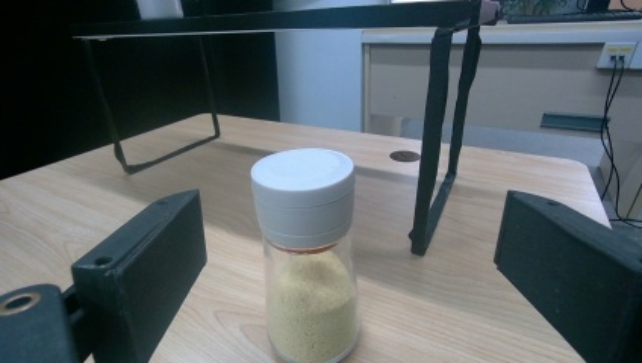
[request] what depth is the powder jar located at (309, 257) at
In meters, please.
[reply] 0.215
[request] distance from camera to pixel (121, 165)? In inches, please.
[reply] 26.5
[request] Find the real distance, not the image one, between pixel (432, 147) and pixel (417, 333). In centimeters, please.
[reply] 16.7
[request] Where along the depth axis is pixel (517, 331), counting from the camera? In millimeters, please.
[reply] 286
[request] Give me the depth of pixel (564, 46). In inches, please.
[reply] 53.3
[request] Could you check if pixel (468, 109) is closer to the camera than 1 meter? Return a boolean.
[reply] False
